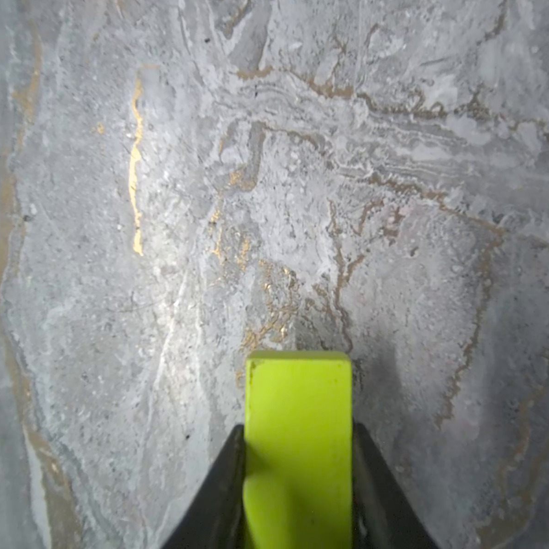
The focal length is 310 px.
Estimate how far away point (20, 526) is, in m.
0.130
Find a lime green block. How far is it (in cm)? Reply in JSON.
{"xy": [297, 421], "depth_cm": 8.1}
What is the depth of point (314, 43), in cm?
11.6
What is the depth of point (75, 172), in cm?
12.2
